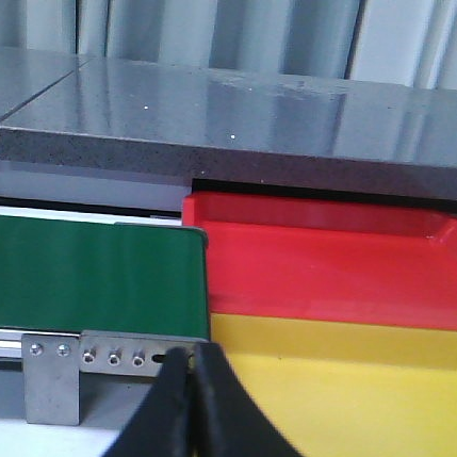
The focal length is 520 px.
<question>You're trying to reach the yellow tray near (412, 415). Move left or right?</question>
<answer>right</answer>
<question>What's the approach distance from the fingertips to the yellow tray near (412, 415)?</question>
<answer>20.1 cm</answer>
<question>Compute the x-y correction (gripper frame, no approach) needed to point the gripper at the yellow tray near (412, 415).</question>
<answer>right 14.9 cm, down 16.7 cm</answer>
